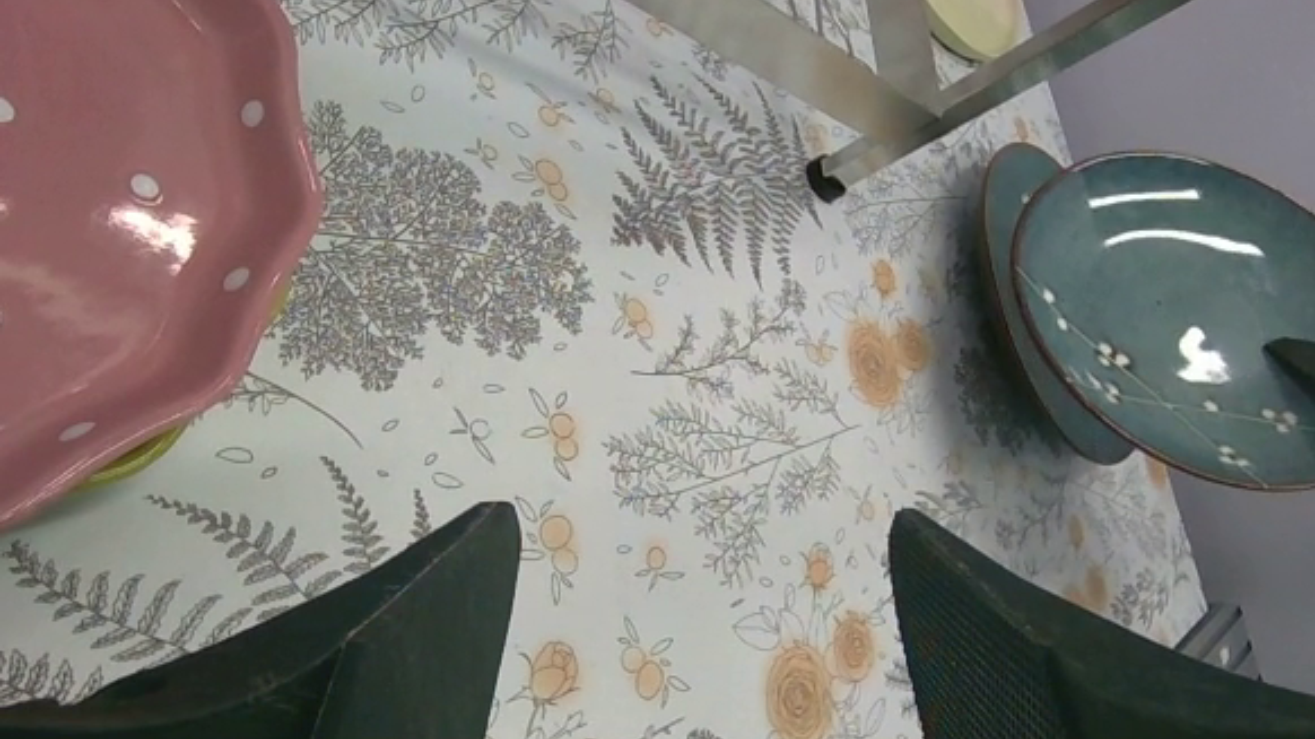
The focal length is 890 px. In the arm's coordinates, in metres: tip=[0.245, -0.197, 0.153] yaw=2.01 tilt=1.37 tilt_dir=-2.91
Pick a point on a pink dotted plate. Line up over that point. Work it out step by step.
Pink dotted plate: at (159, 175)
Where the gripper would land: (350, 625)
Error right in the image ≈ -0.075 m
Error up in the image ≈ 0.089 m
Image right, in the arm's axes = (cos(yaw), sin(yaw)) = (cos(2.01), sin(2.01)) = (-0.425, 0.905)
Image up, in the arm's axes = (-sin(yaw), cos(yaw)) = (-0.905, -0.425)
Move = error right × image right + error up × image up = -0.075 × (-0.425, 0.905) + 0.089 × (-0.905, -0.425) = (-0.049, -0.106) m
Goal = tip + move = (0.245, -0.197) + (-0.049, -0.106) = (0.196, -0.303) m
Length of the move = √((-0.049)² + (-0.106)²) = 0.117 m
Lined up already (within 0.02 m)? 0.117 ≥ 0.02, so no
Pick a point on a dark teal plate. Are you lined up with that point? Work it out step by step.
Dark teal plate: at (1162, 265)
Where the gripper would land: (350, 625)
Error right in the image ≈ 0.375 m
Error up in the image ≈ 0.232 m
Image right, in the arm's axes = (cos(yaw), sin(yaw)) = (cos(2.01), sin(2.01)) = (-0.425, 0.905)
Image up, in the arm's axes = (-sin(yaw), cos(yaw)) = (-0.905, -0.425)
Move = error right × image right + error up × image up = 0.375 × (-0.425, 0.905) + 0.232 × (-0.905, -0.425) = (-0.369, 0.241) m
Goal = tip + move = (0.245, -0.197) + (-0.369, 0.241) = (-0.124, 0.044) m
Length of the move = √((-0.369)² + 0.241²) = 0.441 m
Lined up (within 0.02 m)? 0.441 ≥ 0.02, so no
